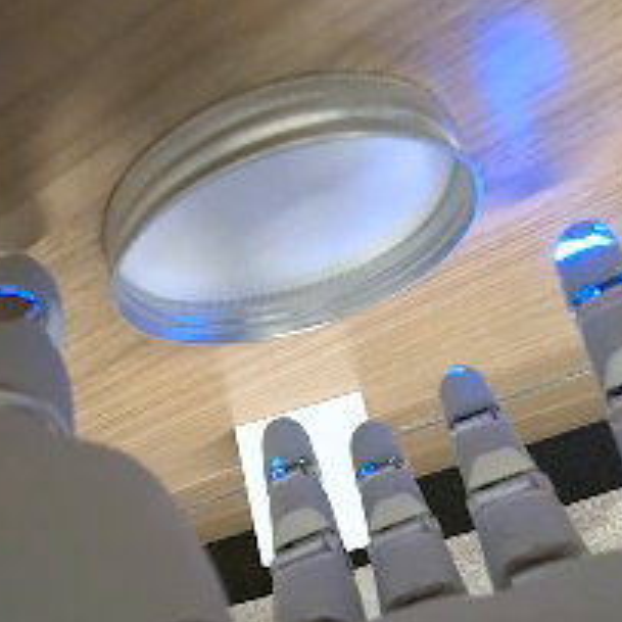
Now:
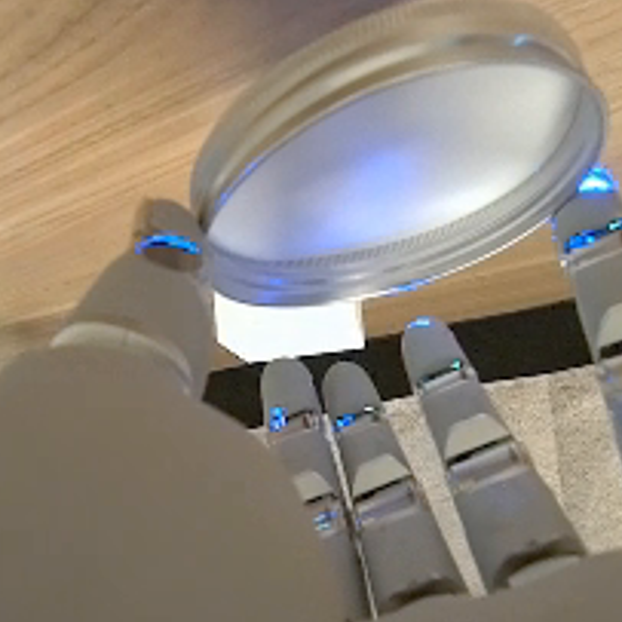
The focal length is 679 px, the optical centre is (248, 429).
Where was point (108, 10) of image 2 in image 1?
hidden
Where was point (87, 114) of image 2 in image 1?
[135, 397]
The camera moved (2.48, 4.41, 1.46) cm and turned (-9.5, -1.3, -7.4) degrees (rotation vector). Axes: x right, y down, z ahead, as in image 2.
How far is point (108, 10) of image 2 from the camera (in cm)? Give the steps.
Same point in image 1: hidden, so can't triangulate
Depth ≈ 19.3 cm
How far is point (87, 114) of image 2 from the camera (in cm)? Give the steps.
Same point in image 1: (135, 397)
Lens distortion: small, but non-square pixels can throw off triangulation
Depth ≈ 24.4 cm
